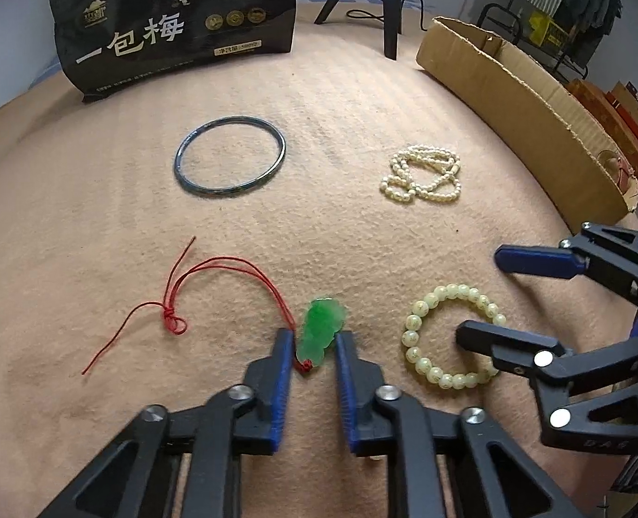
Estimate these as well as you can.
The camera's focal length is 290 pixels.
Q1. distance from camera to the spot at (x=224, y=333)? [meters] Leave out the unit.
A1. 0.118

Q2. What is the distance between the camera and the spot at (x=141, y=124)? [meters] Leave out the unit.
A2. 0.170

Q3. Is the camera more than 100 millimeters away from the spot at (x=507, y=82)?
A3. yes

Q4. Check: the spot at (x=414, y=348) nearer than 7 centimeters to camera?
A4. no

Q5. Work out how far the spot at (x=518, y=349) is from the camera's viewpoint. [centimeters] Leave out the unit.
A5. 9.6

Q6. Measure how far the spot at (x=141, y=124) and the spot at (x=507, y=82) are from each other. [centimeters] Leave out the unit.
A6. 29.5

